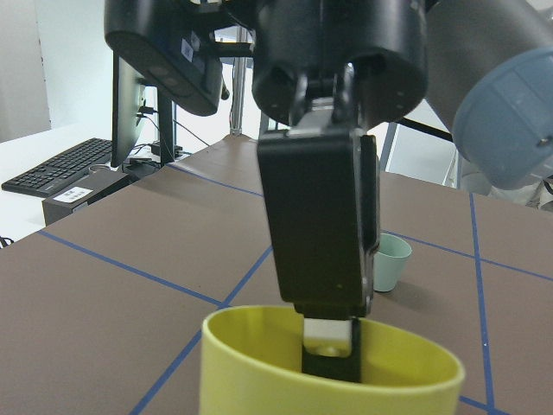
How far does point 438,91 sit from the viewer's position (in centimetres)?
27.8

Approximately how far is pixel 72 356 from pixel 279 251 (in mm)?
494

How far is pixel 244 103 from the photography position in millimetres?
1330

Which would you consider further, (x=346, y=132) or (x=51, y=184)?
(x=51, y=184)

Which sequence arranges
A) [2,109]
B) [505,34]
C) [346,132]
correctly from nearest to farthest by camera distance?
1. [346,132]
2. [505,34]
3. [2,109]

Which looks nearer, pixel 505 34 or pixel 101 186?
pixel 505 34

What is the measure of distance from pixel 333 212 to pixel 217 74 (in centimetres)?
12.9

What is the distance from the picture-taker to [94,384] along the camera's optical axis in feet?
1.60

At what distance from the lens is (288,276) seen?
0.14 m

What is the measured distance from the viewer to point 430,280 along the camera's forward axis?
768mm

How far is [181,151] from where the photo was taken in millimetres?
1325

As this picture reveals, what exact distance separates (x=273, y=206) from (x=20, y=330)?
564mm

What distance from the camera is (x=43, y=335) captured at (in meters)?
0.54

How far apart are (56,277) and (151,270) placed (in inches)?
5.79

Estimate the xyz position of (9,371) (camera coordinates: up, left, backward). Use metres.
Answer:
(-0.198, 0.326, -0.487)

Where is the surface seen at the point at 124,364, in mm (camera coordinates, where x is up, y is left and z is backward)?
(-201, 196, -518)

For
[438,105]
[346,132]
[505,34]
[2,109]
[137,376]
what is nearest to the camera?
[346,132]

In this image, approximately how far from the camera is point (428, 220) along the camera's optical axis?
1.00 meters

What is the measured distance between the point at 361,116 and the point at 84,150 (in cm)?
129.8

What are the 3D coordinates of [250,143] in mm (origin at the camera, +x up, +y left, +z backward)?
(217, 88, -1336)

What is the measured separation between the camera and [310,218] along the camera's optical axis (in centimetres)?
13.0

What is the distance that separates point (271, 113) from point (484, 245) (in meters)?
0.89
